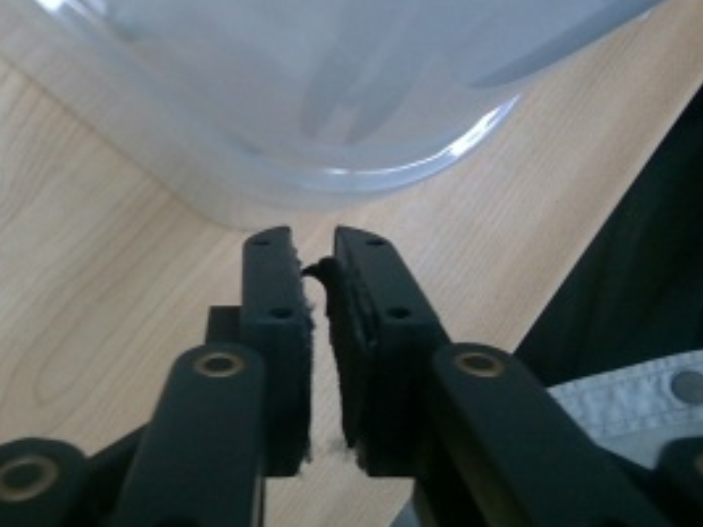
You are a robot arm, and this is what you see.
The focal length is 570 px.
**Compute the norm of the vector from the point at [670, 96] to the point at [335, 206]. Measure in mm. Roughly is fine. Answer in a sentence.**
It comes to 150 millimeters.

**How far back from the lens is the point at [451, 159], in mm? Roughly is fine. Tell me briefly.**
Maybe 226 millimeters.

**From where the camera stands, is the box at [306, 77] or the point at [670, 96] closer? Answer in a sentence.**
The nearer one is the box at [306, 77].

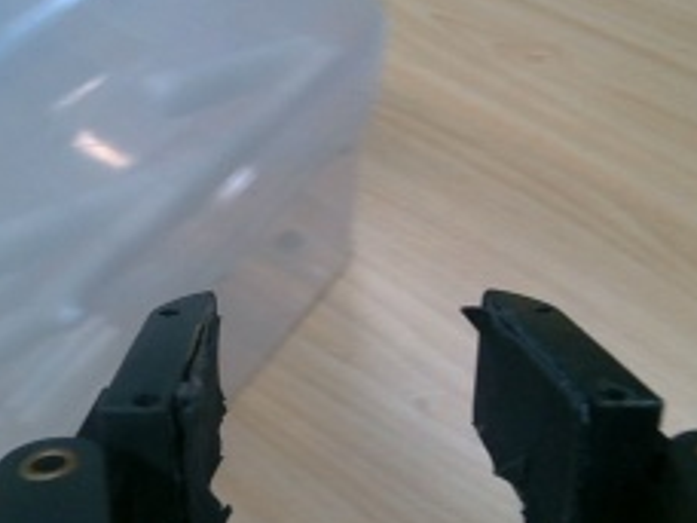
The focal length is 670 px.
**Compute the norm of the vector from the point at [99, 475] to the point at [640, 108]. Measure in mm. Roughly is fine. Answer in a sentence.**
It comes to 339 millimeters.

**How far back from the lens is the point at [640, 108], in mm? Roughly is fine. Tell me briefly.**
Maybe 342 millimeters.

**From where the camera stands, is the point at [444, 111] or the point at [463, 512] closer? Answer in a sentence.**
The nearer one is the point at [463, 512].

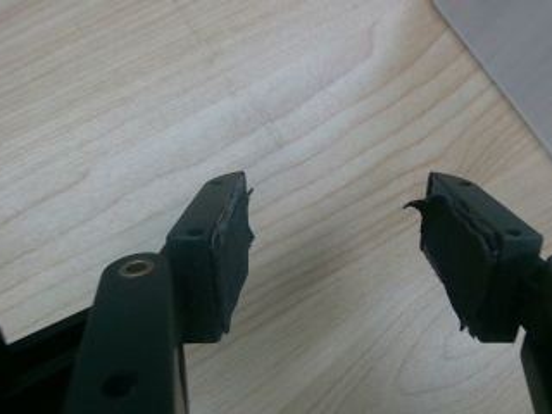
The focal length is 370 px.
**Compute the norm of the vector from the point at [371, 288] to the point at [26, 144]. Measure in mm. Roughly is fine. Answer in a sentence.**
It comes to 142 millimeters.

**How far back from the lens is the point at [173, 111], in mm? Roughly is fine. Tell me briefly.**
Maybe 153 millimeters.

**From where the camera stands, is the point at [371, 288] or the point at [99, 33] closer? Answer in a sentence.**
The nearer one is the point at [371, 288].

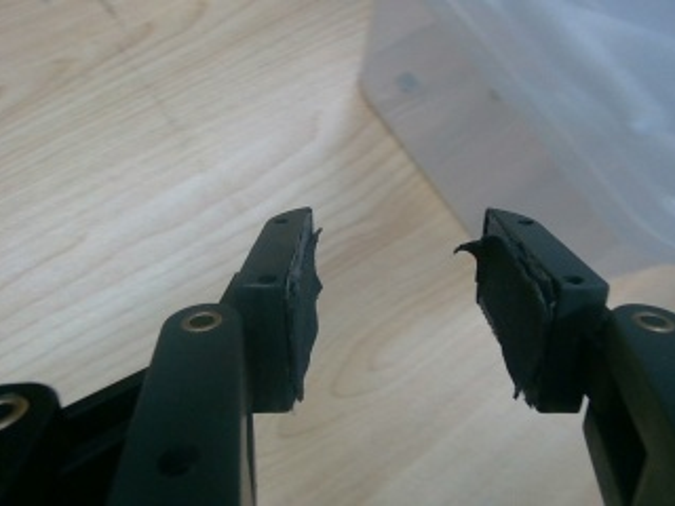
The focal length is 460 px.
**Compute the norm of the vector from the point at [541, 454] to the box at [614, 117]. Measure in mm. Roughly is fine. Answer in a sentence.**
It comes to 158 millimeters.

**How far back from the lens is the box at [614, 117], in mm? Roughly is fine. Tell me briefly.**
Maybe 141 millimeters.

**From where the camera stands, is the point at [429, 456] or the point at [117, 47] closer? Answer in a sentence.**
The nearer one is the point at [429, 456].

